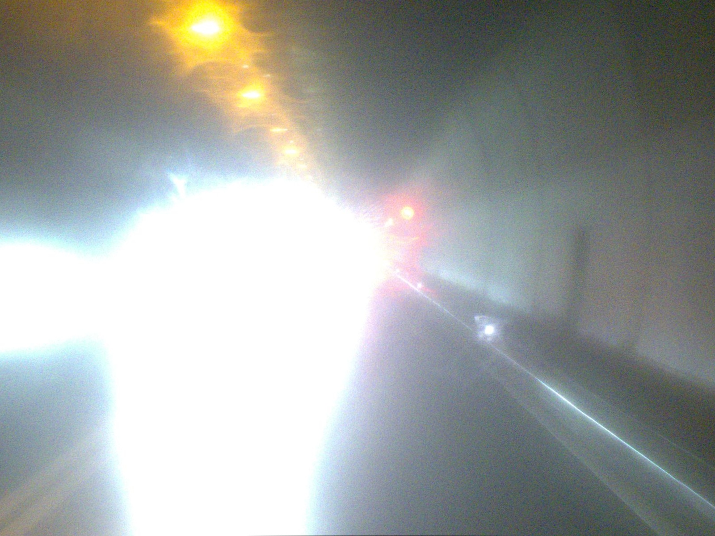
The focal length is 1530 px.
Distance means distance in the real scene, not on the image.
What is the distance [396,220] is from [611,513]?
23465 mm

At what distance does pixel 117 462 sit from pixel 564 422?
4049 millimetres

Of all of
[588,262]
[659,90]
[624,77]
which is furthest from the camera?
[588,262]

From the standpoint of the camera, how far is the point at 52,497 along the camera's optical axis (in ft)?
30.6

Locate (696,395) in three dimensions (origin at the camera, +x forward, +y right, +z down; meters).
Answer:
(13.87, 3.07, 1.16)

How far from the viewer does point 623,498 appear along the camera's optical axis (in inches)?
365

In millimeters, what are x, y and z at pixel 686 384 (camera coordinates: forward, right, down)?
(14577, 3135, 1101)

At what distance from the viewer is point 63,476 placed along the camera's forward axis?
9990 mm

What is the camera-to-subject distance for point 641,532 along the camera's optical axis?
8475 mm

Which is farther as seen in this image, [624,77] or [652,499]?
[624,77]

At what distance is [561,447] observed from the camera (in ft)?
38.8

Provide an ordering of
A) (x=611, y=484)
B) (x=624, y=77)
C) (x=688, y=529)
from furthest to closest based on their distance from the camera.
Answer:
1. (x=624, y=77)
2. (x=611, y=484)
3. (x=688, y=529)

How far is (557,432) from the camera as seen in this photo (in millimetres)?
12564

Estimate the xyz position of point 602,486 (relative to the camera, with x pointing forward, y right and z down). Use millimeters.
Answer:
(9717, 1558, 1378)

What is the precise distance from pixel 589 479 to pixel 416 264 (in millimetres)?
22650

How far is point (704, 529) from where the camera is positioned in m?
7.99

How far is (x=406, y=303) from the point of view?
3267 centimetres

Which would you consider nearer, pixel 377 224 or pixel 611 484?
pixel 611 484

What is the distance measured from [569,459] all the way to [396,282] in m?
21.5

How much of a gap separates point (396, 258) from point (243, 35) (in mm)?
9069

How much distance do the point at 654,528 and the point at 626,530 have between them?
0.25 m

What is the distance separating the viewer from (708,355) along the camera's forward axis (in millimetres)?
14551

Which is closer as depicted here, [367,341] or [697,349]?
[697,349]
